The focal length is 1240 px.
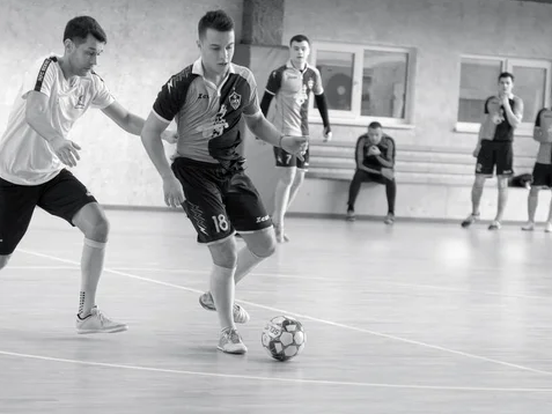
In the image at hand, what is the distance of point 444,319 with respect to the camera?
270 inches

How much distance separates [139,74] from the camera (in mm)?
17392

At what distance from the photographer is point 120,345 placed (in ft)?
17.6

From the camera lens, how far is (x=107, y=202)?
17.4 m

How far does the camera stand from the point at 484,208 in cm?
1889

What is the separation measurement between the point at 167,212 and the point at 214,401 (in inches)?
520

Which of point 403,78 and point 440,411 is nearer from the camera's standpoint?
point 440,411

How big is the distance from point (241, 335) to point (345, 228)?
9690 mm

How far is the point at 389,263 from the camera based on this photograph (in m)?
10.5

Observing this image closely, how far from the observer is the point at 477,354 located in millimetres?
5622

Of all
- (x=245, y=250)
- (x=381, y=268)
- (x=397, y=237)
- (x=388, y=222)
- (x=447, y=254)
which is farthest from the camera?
(x=388, y=222)

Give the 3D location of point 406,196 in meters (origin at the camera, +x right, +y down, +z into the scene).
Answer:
(1.96, -0.17, 18.59)

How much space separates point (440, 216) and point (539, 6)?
389 centimetres

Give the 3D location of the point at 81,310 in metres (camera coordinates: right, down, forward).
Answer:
(-0.89, 0.48, 5.66)

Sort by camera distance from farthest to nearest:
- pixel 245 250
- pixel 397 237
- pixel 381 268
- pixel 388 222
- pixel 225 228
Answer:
pixel 388 222, pixel 397 237, pixel 381 268, pixel 245 250, pixel 225 228

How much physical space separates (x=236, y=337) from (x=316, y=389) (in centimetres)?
81

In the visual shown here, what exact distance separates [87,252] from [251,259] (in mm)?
888

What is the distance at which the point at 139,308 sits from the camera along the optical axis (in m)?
6.70

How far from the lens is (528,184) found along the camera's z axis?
62.9 ft

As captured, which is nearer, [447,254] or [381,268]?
[381,268]

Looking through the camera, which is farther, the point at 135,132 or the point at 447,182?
the point at 447,182

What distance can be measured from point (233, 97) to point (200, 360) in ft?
3.92

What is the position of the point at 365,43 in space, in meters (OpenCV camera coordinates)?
(1.35, -2.48, 18.73)
